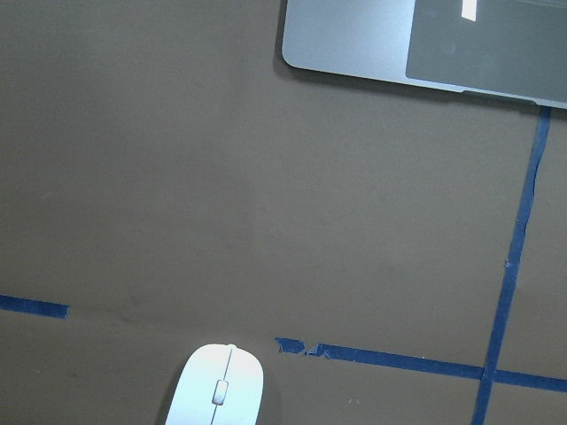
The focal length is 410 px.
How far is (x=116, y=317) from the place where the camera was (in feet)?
0.920

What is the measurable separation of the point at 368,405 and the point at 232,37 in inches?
10.77

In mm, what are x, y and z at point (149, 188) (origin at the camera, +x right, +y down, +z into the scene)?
(-90, -18, 277)

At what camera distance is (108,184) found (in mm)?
275

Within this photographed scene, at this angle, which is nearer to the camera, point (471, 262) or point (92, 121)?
point (92, 121)

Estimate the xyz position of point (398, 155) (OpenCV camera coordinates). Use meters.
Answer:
(0.080, -0.041, 0.287)

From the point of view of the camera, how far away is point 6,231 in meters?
0.272

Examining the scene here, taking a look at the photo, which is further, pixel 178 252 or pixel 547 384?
pixel 547 384

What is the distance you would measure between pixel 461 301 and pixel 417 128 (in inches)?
5.02

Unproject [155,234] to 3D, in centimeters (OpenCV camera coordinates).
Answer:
(-8.7, 1.3, 27.9)

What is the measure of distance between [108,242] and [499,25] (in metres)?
0.306

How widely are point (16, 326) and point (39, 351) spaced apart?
23mm

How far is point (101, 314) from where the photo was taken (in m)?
0.280

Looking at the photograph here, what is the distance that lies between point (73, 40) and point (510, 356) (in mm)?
375

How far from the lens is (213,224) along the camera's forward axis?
28.1cm

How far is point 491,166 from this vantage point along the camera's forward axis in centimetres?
29.2

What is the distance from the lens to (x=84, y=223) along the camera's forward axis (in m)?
0.275

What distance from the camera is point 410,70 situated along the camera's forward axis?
0.925 feet

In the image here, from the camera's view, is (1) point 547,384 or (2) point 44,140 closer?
(2) point 44,140

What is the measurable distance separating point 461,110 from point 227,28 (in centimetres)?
17.0

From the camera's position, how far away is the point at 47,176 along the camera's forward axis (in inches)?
10.71
